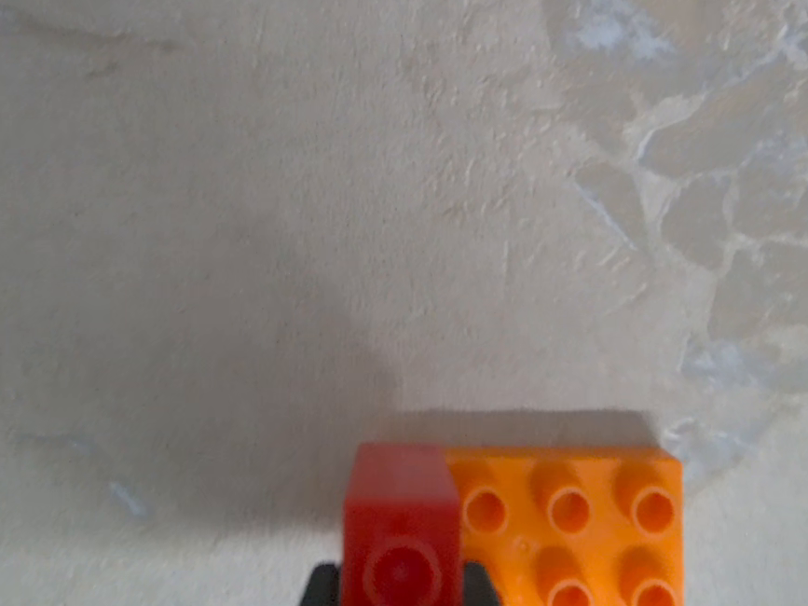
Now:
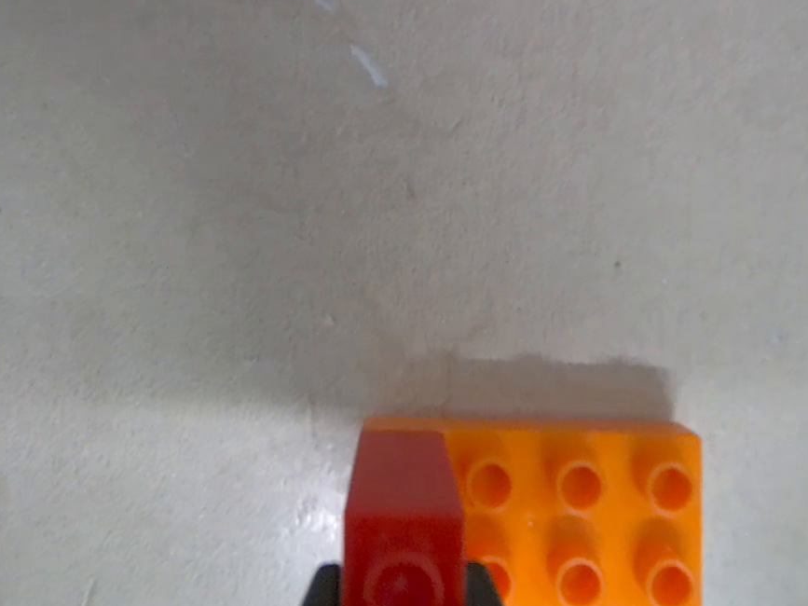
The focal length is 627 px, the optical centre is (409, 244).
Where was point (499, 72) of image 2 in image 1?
[246, 489]
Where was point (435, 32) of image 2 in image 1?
[182, 461]
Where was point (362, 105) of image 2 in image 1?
[119, 538]
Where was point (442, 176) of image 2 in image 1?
[202, 595]
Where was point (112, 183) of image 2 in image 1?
out of view
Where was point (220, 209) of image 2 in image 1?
out of view
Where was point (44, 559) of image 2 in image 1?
out of view
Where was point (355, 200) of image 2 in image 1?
out of view
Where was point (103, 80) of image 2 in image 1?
out of view
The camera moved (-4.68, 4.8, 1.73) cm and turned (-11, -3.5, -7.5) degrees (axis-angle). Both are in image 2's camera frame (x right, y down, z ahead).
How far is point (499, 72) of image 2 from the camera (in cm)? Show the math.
Match in image 1: (246, 489)
Lens distortion: small, but non-square pixels can throw off triangulation
Depth ≈ 11.9 cm
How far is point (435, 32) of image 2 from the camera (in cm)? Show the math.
Match in image 1: (182, 461)
Lens distortion: small, but non-square pixels can throw off triangulation
Depth ≈ 11.9 cm
